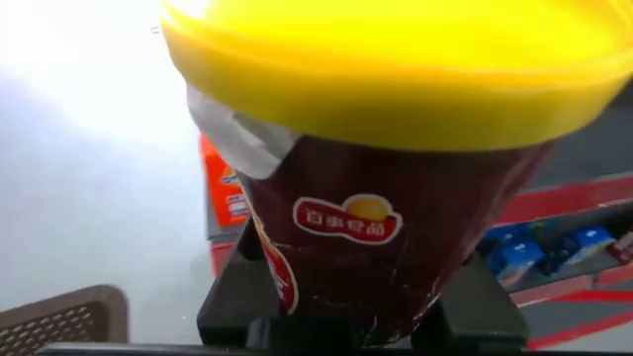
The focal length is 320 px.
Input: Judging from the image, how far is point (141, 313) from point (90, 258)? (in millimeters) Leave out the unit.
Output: 90
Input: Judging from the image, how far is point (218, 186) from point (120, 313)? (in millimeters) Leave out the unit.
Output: 178
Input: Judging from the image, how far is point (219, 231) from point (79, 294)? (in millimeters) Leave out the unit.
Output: 155
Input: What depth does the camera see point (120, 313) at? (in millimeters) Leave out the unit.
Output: 341
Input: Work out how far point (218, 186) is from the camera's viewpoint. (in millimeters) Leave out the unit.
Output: 318
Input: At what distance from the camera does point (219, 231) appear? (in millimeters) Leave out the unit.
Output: 354
